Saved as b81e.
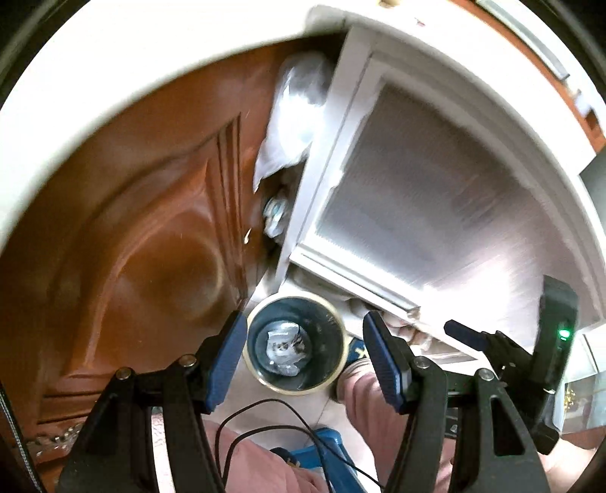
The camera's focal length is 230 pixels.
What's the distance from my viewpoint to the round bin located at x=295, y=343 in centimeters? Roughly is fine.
roughly 64 cm
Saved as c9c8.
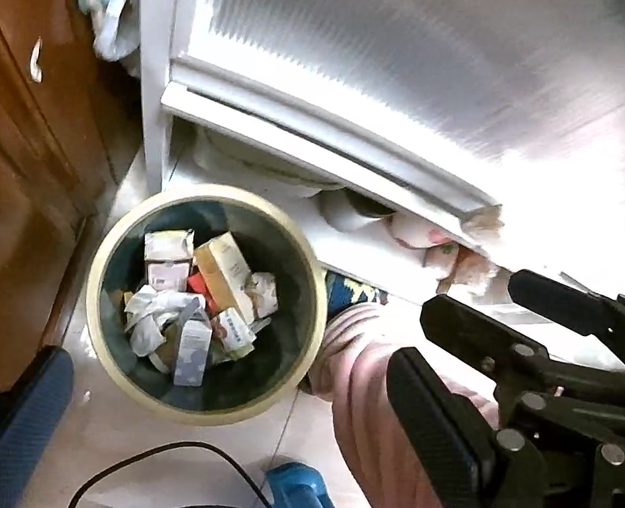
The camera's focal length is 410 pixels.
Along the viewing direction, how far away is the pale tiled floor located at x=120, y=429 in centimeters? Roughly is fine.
roughly 54 cm
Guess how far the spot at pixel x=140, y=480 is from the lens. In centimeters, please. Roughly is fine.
roughly 54 cm
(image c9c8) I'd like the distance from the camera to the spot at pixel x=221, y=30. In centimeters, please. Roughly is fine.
roughly 20 cm
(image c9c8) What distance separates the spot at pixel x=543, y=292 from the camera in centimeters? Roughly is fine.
roughly 19 cm
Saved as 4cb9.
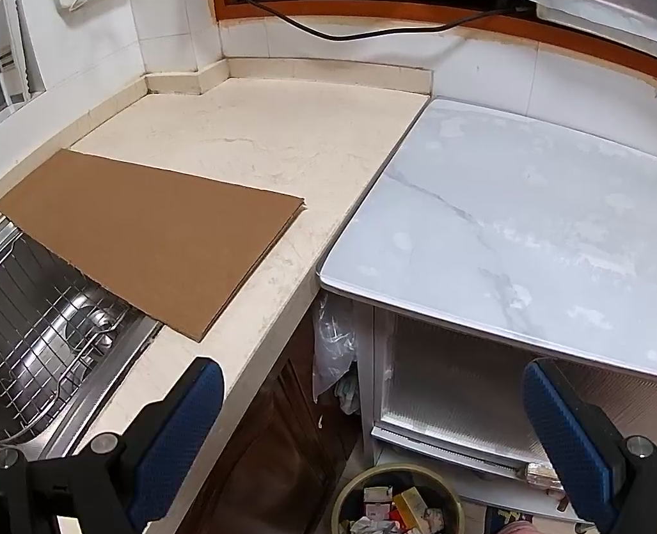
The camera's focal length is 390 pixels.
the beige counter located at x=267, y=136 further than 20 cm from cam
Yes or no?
yes
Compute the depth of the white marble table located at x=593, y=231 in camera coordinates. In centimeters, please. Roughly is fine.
roughly 32 cm
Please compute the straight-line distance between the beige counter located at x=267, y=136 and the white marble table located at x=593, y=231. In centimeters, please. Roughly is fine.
roughly 40 cm
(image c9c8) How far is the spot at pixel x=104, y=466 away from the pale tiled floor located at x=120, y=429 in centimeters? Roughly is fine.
roughly 7 cm
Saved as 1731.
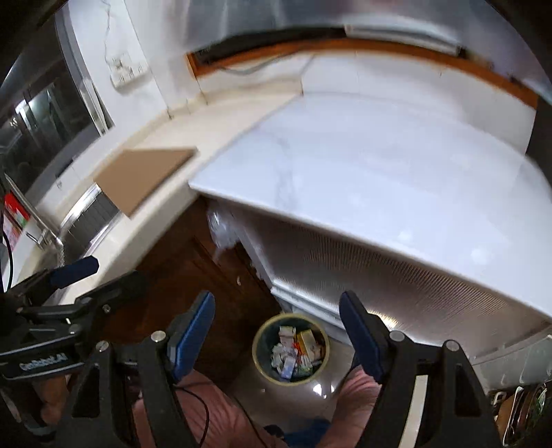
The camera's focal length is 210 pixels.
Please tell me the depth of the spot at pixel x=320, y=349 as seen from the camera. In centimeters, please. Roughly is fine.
roughly 64 cm
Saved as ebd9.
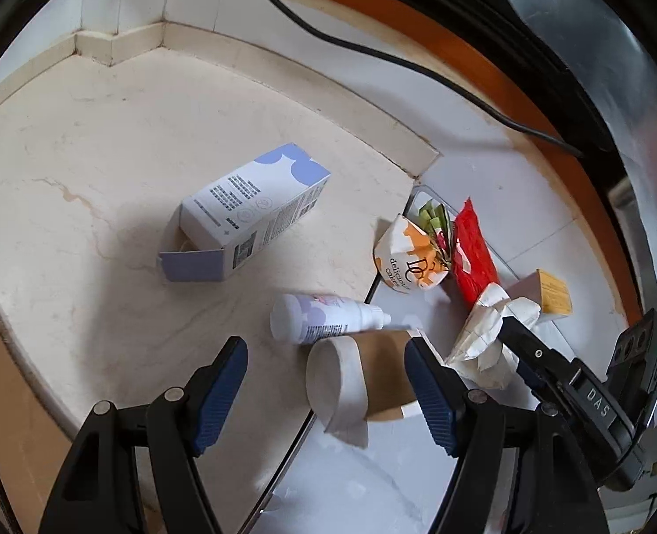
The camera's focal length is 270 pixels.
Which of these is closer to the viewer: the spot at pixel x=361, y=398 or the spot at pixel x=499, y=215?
the spot at pixel x=361, y=398
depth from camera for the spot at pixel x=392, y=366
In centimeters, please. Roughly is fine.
roughly 12 cm
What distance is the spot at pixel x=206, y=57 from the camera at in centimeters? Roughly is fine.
roughly 23 cm
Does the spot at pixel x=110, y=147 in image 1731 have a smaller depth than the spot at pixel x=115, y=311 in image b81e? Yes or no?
no
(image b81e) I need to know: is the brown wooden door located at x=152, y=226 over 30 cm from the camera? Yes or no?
no
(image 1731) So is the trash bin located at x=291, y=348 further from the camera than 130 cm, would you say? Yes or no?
no
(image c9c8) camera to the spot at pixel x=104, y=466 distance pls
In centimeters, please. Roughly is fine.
roughly 52 cm
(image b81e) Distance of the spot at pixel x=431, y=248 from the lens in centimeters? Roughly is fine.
roughly 26 cm
